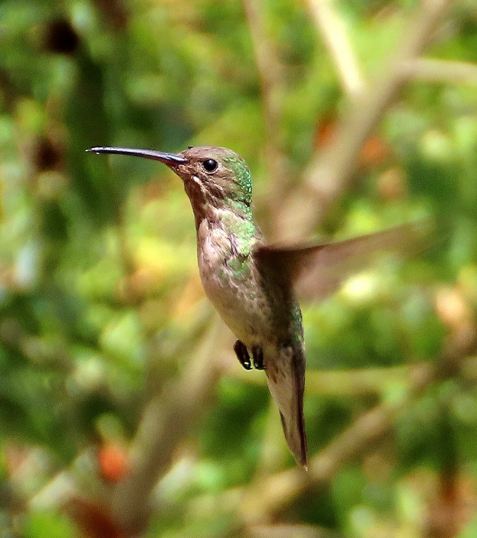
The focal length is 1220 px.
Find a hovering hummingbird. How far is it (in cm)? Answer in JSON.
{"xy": [261, 272], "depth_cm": 32.3}
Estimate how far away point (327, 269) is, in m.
0.317
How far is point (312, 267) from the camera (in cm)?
31.7
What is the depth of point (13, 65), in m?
0.466
